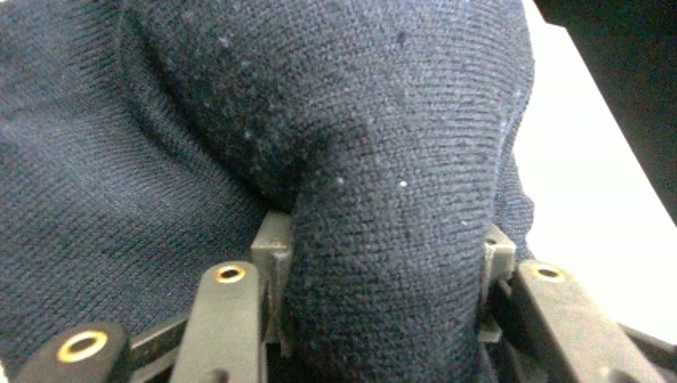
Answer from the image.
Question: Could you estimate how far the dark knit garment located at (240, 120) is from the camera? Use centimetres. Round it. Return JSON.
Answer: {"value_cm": 8}

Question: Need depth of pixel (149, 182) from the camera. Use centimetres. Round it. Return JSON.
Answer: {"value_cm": 9}

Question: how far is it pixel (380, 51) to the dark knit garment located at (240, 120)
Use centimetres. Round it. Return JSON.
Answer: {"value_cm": 4}

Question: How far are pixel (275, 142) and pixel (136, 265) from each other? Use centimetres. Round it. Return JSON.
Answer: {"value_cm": 5}

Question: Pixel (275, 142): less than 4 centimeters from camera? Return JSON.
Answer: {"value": false}

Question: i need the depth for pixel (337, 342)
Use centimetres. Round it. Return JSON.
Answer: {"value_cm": 7}

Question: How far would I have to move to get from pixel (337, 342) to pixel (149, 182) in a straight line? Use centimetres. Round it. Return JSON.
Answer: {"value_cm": 6}

